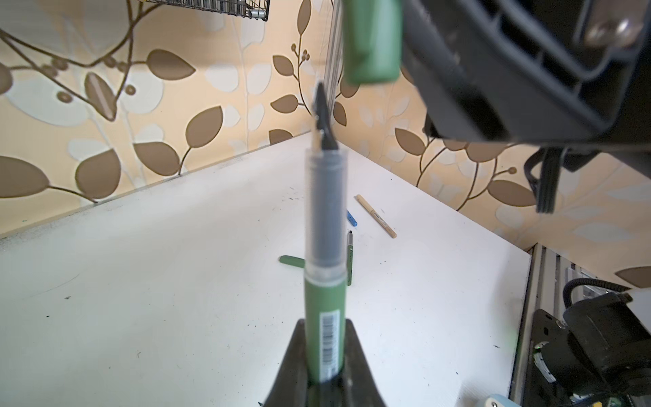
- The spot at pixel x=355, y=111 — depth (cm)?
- 78.6 cm
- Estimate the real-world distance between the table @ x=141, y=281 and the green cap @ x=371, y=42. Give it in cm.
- 45.2 cm
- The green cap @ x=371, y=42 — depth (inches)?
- 1.8 in
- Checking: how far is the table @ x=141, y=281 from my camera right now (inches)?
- 13.9 in
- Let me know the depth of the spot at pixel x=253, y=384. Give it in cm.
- 28.5 cm
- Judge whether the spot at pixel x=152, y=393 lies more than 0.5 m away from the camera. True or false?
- False
